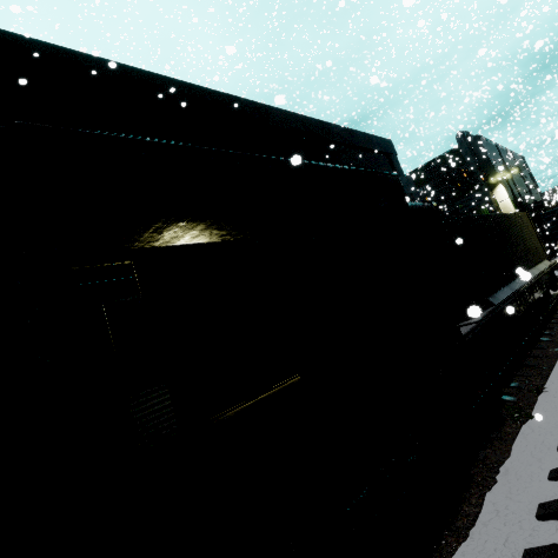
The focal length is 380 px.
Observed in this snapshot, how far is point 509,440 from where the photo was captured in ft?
20.6

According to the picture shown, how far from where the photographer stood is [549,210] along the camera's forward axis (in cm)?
3651

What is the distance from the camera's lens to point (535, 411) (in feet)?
23.2

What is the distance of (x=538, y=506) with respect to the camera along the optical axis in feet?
14.2

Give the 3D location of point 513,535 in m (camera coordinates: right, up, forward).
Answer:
(2.44, -2.64, 4.14)

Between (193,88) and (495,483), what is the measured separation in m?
12.3

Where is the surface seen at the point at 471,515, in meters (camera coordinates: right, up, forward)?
(2.33, -2.84, 4.81)

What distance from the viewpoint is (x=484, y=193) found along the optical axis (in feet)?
127

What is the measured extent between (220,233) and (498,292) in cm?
825

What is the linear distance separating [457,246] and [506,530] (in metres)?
7.10

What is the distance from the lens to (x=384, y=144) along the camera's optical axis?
21.1 metres

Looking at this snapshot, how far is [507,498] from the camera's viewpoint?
4851mm

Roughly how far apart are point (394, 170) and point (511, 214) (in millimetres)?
7028

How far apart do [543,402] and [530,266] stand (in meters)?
9.54

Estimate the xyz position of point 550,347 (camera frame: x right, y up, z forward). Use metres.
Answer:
(7.26, -1.77, 10.41)

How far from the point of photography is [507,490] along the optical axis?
5.03 m

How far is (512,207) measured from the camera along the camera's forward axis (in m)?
38.8
